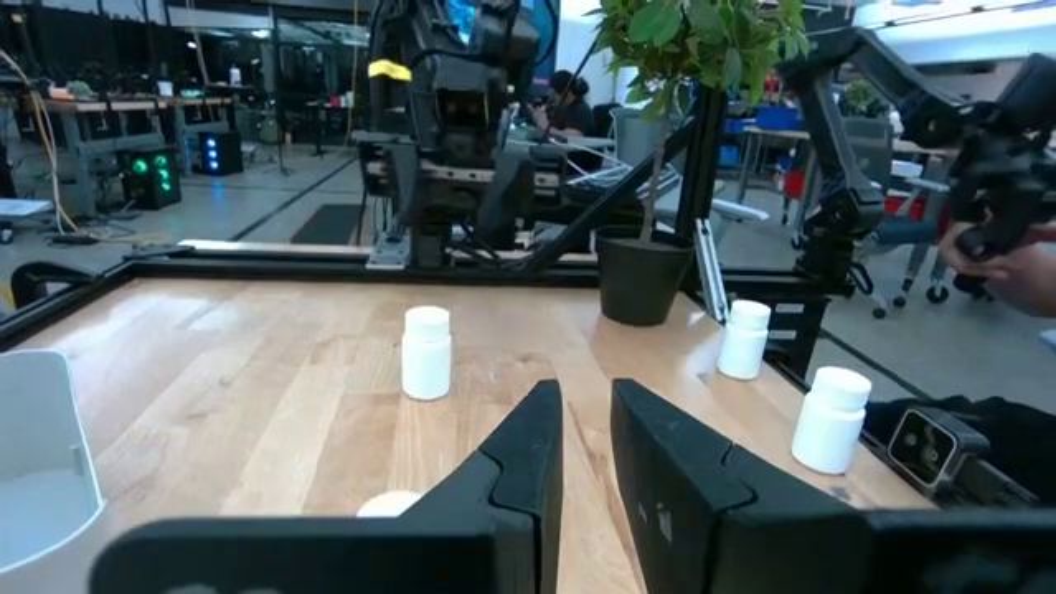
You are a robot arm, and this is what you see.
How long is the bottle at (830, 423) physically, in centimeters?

7.9 centimeters

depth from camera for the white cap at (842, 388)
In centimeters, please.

37.6 centimeters

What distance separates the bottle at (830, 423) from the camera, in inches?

15.1 inches

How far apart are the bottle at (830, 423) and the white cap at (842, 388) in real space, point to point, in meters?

0.027 meters

